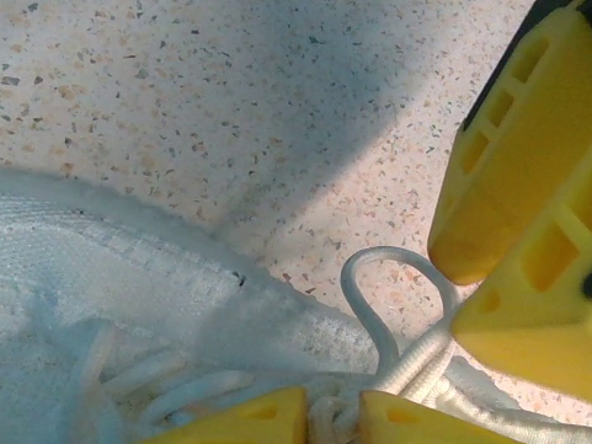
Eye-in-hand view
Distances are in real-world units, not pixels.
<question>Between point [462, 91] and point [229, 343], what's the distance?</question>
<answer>Roughly 0.167 m.</answer>
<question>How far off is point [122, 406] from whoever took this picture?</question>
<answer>Roughly 0.106 m.</answer>
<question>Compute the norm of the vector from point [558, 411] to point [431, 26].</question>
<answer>Roughly 0.186 m.</answer>
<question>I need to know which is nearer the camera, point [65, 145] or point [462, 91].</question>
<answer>Point [65, 145].</answer>
